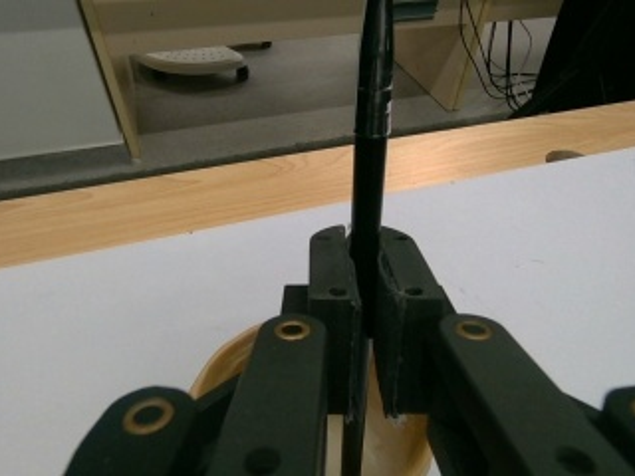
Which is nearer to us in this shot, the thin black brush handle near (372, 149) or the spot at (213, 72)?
thin black brush handle near (372, 149)
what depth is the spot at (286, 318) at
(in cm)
7.6
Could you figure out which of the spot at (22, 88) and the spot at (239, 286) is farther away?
spot at (22, 88)
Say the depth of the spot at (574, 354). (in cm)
23.4
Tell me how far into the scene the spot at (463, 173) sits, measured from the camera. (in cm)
38.1
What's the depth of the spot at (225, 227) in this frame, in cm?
29.0
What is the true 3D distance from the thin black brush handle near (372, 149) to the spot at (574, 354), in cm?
21.2
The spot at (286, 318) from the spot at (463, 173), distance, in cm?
34.1
